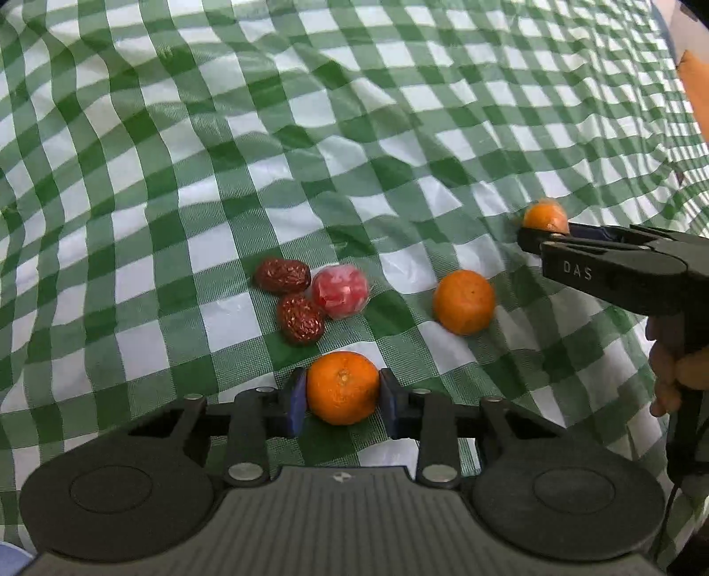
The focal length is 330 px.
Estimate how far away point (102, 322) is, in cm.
17.7
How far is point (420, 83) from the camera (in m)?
0.266
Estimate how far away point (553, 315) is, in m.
0.193
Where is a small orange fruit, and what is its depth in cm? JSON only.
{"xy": [343, 380], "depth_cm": 15.0}
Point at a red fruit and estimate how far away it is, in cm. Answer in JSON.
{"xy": [340, 289], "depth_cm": 17.7}
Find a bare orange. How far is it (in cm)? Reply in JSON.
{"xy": [545, 215], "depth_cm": 20.6}
